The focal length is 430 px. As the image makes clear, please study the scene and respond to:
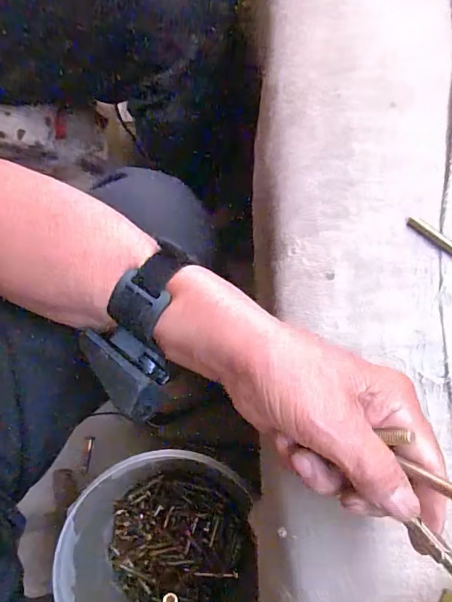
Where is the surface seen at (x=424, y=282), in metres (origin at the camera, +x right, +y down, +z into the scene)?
(0.139, -0.009, 0.308)

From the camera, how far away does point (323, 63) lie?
0.391 metres

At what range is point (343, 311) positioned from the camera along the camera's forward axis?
11.93 inches

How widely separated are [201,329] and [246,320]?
0.026 m

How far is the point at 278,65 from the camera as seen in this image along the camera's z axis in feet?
1.327

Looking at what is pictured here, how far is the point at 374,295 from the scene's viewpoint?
1.005 feet

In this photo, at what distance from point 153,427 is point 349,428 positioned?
649 mm

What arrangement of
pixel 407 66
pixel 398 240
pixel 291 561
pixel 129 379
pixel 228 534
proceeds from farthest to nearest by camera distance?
pixel 129 379, pixel 228 534, pixel 407 66, pixel 398 240, pixel 291 561

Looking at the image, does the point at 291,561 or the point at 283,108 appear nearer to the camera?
the point at 291,561

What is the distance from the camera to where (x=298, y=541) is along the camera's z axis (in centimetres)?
25.3

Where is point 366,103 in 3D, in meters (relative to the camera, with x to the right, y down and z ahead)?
(0.108, -0.143, 0.367)

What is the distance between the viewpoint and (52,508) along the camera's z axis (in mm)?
685

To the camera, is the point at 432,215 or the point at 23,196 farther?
the point at 432,215

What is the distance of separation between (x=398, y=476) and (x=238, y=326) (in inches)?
4.28

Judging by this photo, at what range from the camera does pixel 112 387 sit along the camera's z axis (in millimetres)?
788

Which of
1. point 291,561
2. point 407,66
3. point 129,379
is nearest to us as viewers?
point 291,561

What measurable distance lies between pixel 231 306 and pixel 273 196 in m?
0.152

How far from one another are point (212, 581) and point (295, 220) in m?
0.541

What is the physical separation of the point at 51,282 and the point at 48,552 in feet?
1.935

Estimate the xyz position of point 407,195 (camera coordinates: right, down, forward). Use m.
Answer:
(0.132, -0.070, 0.332)

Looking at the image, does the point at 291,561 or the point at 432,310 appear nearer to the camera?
the point at 291,561

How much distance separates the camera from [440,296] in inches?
11.95

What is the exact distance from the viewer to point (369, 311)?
30.2cm
